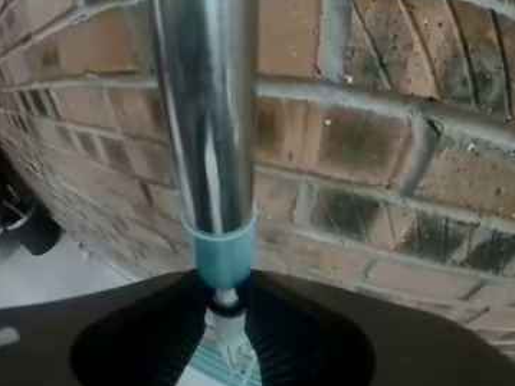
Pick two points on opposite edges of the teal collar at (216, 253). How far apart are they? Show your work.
Physical size ≈ 2.5 cm
Edge pixels: (193, 256), (252, 251)
Size in the image = √((252 - 193)² + (256 - 251)²) = 59 px
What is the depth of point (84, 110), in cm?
22.0
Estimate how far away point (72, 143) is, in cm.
28.8
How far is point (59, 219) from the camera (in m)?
0.896
